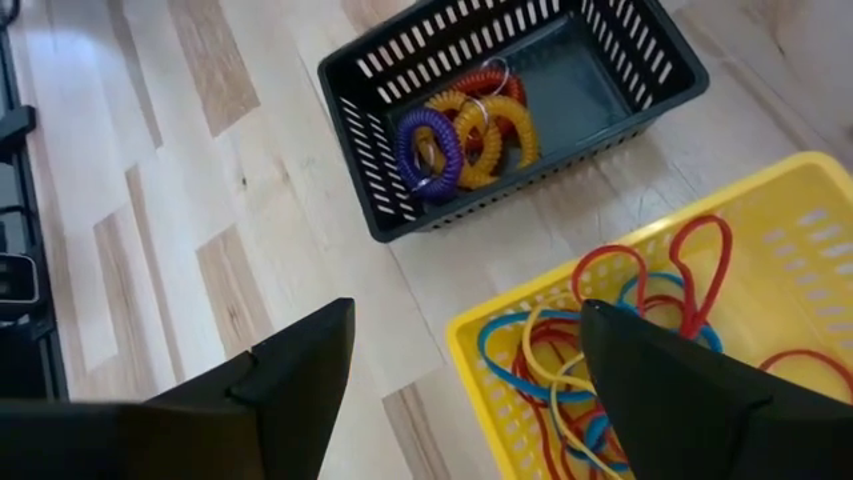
Q1. Advance the TCP 33cm along its approach direction: would it remain short of the black bin near column 600, row 55?
A1. no

Q2. How far from the camera would you say the yellow bin near column 783, row 307 is, in cm?
A2. 18.9

Q3. Estimate how far the black bin near column 600, row 55 sits to the left or right of the gripper tips. In cm, please.
A3. right: 8.5

Q4. What's the left-right separation from the fingertips to the yellow bin near column 783, row 307, in cm?
A4. right: 14.7

